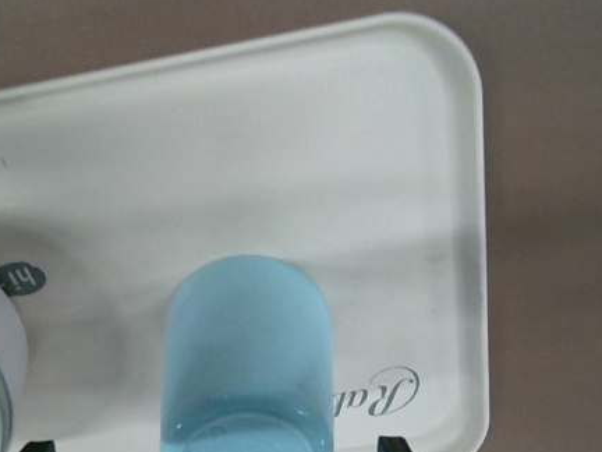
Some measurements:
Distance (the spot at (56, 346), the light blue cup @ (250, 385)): 12.2 centimetres
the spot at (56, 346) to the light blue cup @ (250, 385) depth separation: 7.4 centimetres
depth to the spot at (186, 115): 20.8 centimetres
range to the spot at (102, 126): 20.6 centimetres
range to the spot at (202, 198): 22.0 centimetres
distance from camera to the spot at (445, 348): 25.6 centimetres
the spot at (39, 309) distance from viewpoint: 23.0 centimetres
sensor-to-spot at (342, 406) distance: 26.3 centimetres
